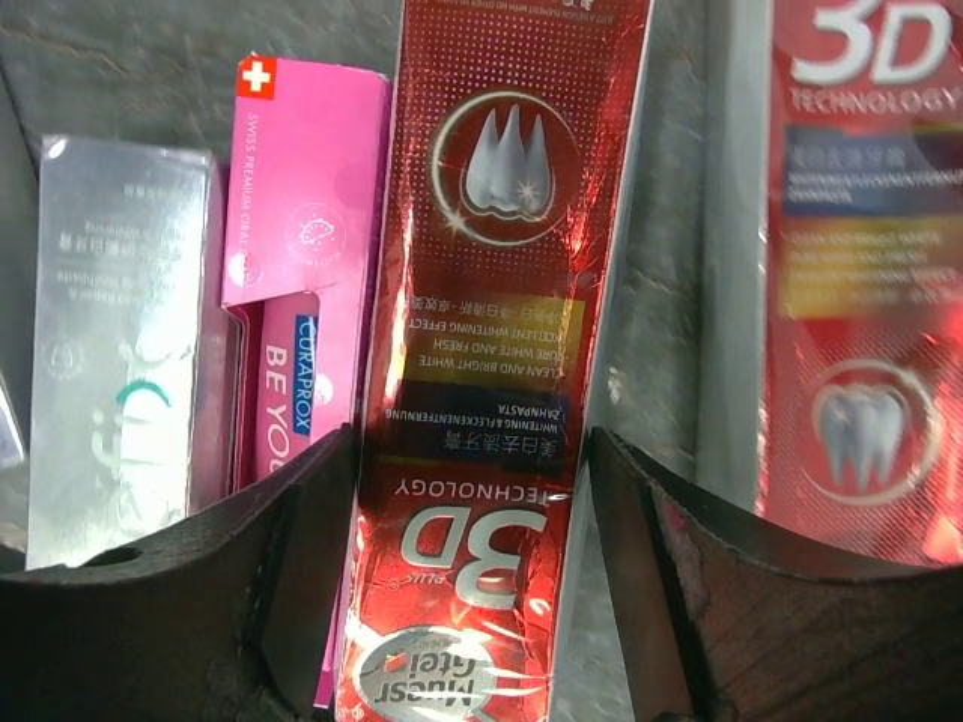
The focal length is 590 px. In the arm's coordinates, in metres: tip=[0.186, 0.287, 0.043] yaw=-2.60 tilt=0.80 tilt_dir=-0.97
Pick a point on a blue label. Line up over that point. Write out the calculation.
Blue label: pixel (306, 324)
Where the gripper would land: (471, 444)
Offset right in the image ≈ -0.041 m
Offset up in the image ≈ 0.031 m
Image right, in the arm's axes = (cos(yaw), sin(yaw)) = (cos(-2.60), sin(-2.60)) = (-0.857, -0.516)
Image up, in the arm's axes = (-sin(yaw), cos(yaw)) = (0.516, -0.857)
Move = offset right * image right + offset up * image up = -0.041 * (-0.857, -0.516) + 0.031 * (0.516, -0.857) = (0.051, -0.005) m
New position = tip + move = (0.186, 0.287) + (0.051, -0.005) = (0.237, 0.282) m
Length of the move = sqrt(0.051^2 + (-0.005)^2) = 0.051 m
Lined up to begin with (within 0.02 m)? 0.051 >= 0.02, so no
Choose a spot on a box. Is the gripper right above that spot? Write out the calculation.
Box: pixel (136, 349)
Where the gripper would land: (471, 444)
Offset right in the image ≈ -0.083 m
Offset up in the image ≈ 0.024 m
Image right, in the arm's axes = (cos(yaw), sin(yaw)) = (cos(-2.60), sin(-2.60)) = (-0.857, -0.516)
Image up, in the arm's axes = (-sin(yaw), cos(yaw)) = (0.516, -0.857)
Move = offset right * image right + offset up * image up = -0.083 * (-0.857, -0.516) + 0.024 * (0.516, -0.857) = (0.084, 0.022) m
New position = tip + move = (0.186, 0.287) + (0.084, 0.022) = (0.270, 0.309) m
Length of the move = sqrt(0.084^2 + 0.022^2) = 0.087 m
Lined up (within 0.02 m)? 0.087 >= 0.02, so no
